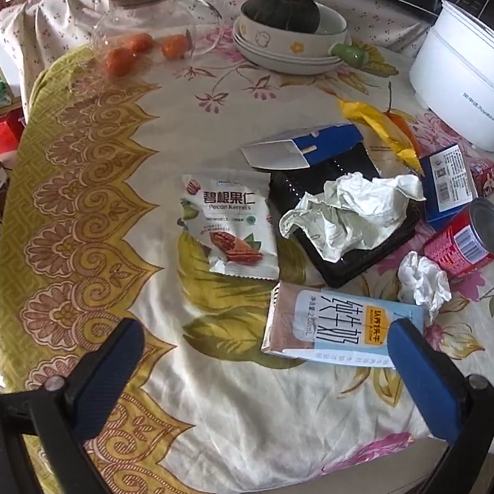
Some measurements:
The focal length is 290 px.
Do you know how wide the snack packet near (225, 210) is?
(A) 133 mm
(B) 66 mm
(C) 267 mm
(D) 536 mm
B
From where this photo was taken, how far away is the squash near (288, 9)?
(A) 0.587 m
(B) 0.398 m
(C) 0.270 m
C
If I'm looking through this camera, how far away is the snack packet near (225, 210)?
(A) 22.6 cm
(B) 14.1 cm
A
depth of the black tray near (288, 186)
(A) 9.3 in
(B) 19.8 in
A
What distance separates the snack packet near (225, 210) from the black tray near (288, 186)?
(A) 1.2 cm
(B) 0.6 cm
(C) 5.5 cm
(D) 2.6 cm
C
